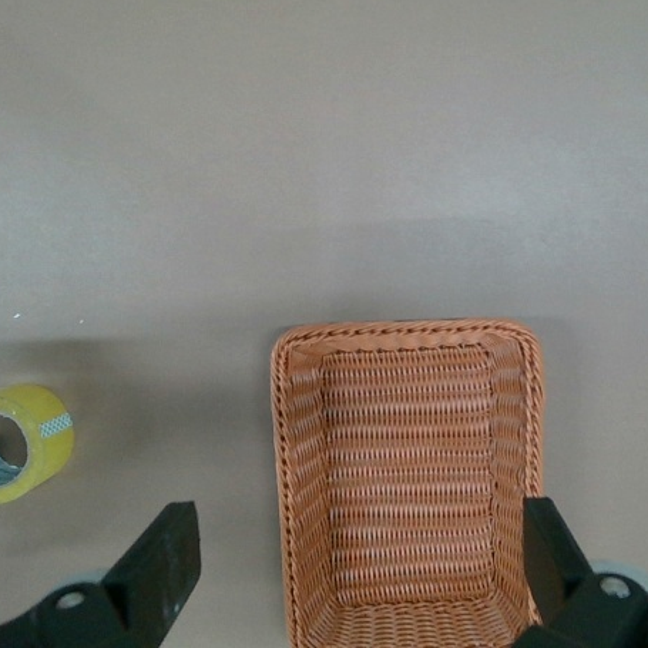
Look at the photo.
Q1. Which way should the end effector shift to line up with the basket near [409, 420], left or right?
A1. right

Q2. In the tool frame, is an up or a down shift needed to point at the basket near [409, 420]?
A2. down

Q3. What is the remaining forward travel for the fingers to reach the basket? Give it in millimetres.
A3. 382 millimetres

